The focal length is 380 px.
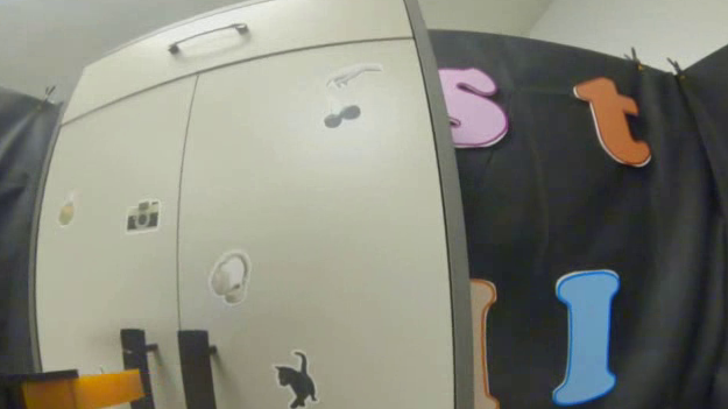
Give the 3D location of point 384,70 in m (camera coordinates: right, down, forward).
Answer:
(0.022, -0.170, 0.390)

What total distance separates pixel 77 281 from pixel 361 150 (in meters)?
0.369

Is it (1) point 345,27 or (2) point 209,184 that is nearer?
(2) point 209,184

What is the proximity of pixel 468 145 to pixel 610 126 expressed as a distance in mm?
382

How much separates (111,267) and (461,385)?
1.286 ft

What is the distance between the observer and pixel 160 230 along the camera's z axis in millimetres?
351

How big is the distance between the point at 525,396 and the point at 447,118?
633 millimetres

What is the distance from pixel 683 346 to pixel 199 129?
1.047 m

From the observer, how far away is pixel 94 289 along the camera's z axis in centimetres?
33.9

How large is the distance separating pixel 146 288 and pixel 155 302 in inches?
0.83

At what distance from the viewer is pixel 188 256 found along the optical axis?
13.29 inches

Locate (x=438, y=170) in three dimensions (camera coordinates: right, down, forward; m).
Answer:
(0.069, -0.038, 0.347)

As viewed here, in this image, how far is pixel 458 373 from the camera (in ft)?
0.924

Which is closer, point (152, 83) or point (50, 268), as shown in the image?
point (50, 268)

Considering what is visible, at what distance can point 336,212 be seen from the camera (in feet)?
1.107

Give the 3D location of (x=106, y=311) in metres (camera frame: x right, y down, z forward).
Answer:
(-0.288, 0.114, 0.328)

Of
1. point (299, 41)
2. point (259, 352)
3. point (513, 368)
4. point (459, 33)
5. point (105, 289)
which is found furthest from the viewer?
point (459, 33)

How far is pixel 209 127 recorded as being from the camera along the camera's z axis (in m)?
0.388

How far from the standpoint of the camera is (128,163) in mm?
388

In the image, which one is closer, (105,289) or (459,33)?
(105,289)

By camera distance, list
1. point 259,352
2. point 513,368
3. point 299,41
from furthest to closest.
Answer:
point 513,368, point 299,41, point 259,352

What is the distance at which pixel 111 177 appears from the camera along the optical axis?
1.263 feet

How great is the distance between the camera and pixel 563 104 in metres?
0.765
